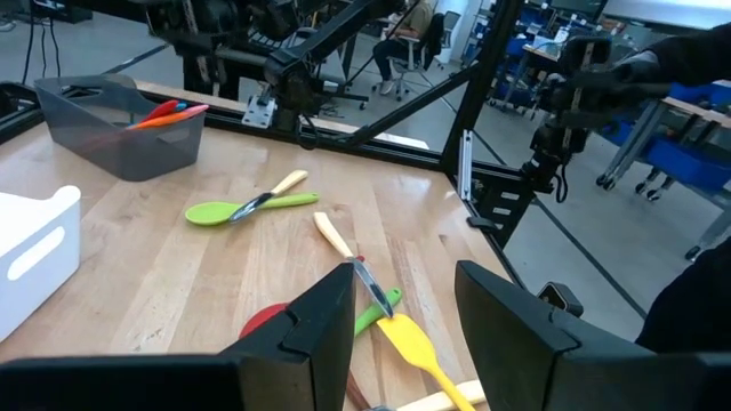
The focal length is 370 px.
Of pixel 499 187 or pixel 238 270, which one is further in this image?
pixel 499 187

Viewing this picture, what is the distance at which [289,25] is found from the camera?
0.614 metres

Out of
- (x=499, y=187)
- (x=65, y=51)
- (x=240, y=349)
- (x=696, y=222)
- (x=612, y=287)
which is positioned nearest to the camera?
(x=240, y=349)

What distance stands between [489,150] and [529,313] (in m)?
4.035

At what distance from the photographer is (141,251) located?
15.94 inches

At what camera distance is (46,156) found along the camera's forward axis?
0.501 metres

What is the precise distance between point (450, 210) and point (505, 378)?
2.042 ft

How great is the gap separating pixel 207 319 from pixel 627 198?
14.861ft

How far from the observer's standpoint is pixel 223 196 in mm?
531

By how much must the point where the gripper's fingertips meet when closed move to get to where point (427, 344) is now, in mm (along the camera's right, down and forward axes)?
(49, 116, 261)

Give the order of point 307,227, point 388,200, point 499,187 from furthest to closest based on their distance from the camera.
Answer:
point 499,187
point 388,200
point 307,227

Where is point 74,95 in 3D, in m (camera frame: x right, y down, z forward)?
(-0.455, -0.177, 0.567)

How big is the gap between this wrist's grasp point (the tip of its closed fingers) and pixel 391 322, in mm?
290

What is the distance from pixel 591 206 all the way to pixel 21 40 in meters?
5.325

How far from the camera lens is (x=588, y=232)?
289.3 centimetres

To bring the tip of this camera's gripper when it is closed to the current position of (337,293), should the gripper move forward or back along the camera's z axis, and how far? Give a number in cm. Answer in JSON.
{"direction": "back", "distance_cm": 2.7}

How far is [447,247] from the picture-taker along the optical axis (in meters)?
0.576

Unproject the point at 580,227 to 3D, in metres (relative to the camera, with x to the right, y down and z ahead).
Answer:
(1.698, 0.145, 2.939)

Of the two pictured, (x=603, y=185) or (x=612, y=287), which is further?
(x=603, y=185)

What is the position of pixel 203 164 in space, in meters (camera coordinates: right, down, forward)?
(-0.263, -0.071, 0.590)

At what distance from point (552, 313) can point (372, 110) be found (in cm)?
393.5

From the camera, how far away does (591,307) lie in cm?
206.6

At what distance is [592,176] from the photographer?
4.171m

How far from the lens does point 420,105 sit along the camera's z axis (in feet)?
2.453

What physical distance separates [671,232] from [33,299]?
169.70 inches

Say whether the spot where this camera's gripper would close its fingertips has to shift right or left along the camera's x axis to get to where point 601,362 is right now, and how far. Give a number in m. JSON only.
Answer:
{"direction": "right", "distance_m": 0.021}

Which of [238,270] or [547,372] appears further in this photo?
[238,270]
